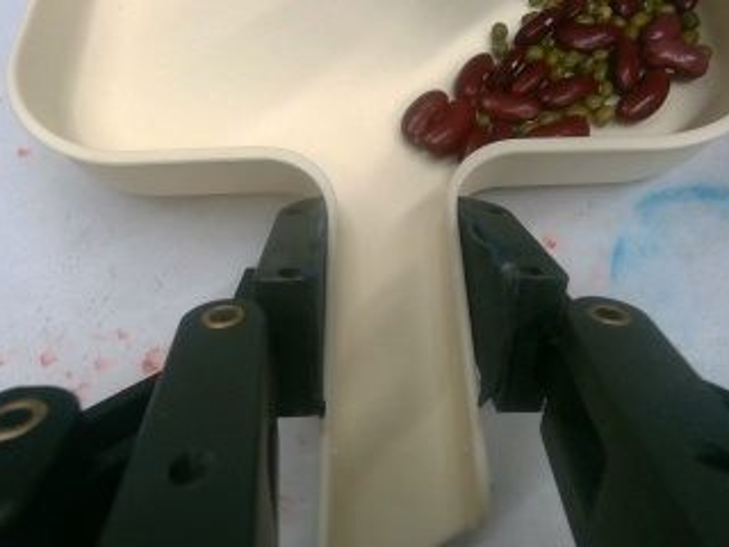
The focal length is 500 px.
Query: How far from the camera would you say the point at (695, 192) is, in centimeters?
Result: Approximately 12 centimeters.
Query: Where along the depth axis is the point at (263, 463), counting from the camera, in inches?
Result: Approximately 2 inches.
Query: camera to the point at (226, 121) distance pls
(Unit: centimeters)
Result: Approximately 12 centimeters.
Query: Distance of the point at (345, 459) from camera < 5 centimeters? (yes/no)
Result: No.
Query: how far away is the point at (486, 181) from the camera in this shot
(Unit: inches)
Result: Approximately 4 inches.
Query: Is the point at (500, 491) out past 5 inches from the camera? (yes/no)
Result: No.
